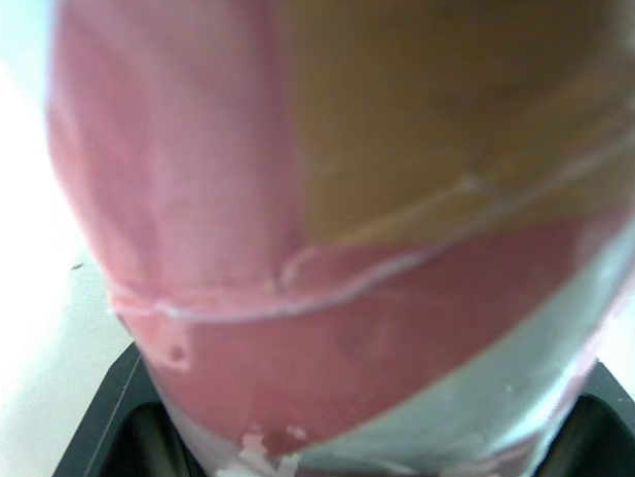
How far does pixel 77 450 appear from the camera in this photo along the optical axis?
59 millimetres

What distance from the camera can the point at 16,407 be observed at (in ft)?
0.38

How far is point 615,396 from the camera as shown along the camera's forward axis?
67 millimetres

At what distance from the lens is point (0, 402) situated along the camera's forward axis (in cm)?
11.6

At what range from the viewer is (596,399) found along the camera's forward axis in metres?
0.07
